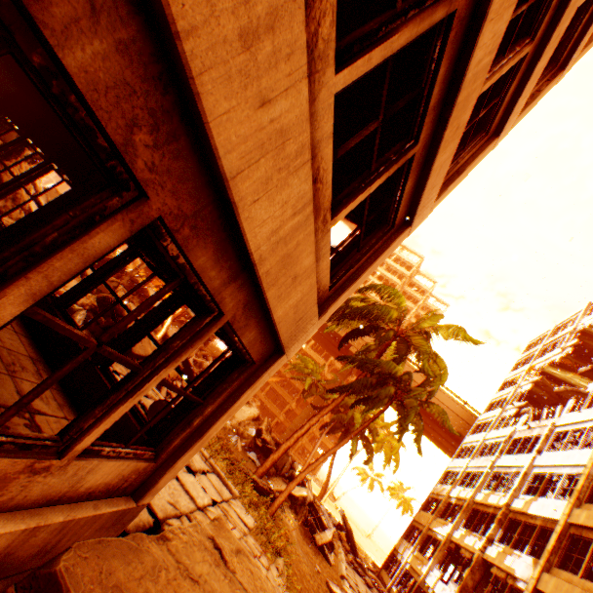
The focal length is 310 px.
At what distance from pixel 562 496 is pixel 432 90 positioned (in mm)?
26533

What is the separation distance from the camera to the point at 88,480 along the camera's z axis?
2771mm

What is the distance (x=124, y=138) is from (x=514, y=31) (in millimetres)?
5308

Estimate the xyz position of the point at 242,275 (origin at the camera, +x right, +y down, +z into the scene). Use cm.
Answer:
(-45, -18, 262)

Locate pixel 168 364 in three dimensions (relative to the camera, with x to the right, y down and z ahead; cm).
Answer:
(-107, 56, 261)

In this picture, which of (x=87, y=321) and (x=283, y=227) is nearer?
(x=283, y=227)

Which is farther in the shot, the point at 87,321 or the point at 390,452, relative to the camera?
the point at 390,452

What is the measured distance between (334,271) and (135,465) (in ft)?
11.1

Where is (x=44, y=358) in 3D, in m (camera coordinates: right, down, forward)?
(-3.58, 0.88, 4.47)

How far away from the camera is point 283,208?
88.2 inches

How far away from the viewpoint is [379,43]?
2.16 metres

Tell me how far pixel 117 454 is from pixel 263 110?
319cm

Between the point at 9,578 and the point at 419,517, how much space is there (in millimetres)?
34816

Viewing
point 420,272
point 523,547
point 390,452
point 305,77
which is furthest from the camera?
point 420,272

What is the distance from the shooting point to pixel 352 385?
518 inches

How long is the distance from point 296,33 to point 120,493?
4322 mm

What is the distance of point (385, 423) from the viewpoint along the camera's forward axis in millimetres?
41331

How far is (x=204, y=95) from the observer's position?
4.35ft

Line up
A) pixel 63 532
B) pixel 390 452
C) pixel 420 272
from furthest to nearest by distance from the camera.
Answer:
pixel 420 272, pixel 390 452, pixel 63 532

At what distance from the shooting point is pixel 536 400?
2949 cm

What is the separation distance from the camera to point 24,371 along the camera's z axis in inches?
149

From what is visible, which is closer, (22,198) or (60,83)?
(60,83)

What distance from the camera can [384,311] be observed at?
1449 cm
